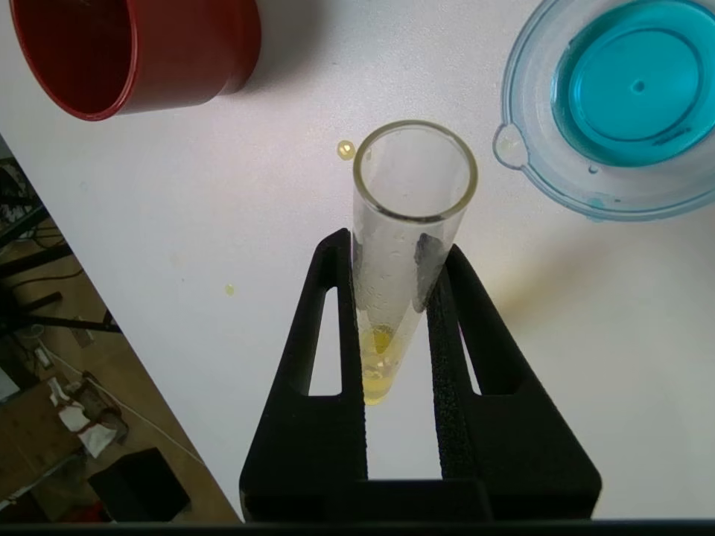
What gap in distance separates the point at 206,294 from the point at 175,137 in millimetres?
115

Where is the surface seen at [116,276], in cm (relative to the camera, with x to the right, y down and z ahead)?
(-20.6, 0.7, 40.5)

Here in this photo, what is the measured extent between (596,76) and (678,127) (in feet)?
0.12

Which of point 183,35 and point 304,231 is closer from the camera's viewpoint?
point 183,35

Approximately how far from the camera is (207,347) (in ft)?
1.25

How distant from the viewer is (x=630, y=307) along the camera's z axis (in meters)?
0.22

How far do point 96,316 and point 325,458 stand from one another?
211.3 cm

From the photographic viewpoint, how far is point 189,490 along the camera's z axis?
2.02 metres

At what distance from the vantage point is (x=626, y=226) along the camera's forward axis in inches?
8.41

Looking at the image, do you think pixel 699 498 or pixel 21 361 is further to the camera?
pixel 21 361

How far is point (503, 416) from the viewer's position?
0.08m

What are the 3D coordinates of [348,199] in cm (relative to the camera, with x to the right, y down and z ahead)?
(-0.5, -3.9, 27.4)

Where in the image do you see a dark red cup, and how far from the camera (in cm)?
[137,51], 18.9 cm

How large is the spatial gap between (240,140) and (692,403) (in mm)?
278

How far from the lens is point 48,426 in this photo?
2054 mm

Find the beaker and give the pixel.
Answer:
[651, 96]

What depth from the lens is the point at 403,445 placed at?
1.045ft

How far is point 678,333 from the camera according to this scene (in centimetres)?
21.8
